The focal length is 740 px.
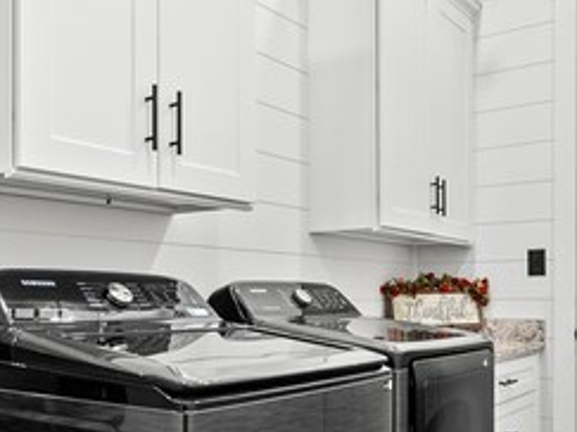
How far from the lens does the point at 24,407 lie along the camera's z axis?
1256mm

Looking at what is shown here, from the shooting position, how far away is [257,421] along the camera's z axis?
1151mm

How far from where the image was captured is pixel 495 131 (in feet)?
11.3

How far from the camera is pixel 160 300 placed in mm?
1868

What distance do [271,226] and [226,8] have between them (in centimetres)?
83

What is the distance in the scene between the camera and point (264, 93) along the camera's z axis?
2.68 metres

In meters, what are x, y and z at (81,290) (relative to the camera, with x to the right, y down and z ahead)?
(-0.47, 0.18, 1.69)

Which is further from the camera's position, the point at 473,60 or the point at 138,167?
the point at 473,60

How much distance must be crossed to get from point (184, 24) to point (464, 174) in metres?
1.77

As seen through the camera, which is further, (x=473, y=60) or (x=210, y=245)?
(x=473, y=60)

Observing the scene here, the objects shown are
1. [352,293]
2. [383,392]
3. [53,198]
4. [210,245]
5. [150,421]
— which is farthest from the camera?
[352,293]

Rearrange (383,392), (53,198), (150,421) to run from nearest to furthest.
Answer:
(150,421)
(383,392)
(53,198)

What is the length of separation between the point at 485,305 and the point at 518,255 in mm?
270

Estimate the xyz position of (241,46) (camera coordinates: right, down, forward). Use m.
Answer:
(-0.13, -0.45, 2.11)

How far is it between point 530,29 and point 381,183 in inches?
49.3

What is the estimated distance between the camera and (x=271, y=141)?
2.70m

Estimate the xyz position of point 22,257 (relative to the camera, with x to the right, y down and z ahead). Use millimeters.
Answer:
(-642, 106, 1791)

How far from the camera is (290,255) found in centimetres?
272

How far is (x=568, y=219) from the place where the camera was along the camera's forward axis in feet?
10.4

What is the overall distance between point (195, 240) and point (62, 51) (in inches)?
32.6

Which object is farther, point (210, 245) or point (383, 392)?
point (210, 245)

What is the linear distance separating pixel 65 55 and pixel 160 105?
0.91ft

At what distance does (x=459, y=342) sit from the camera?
206 cm
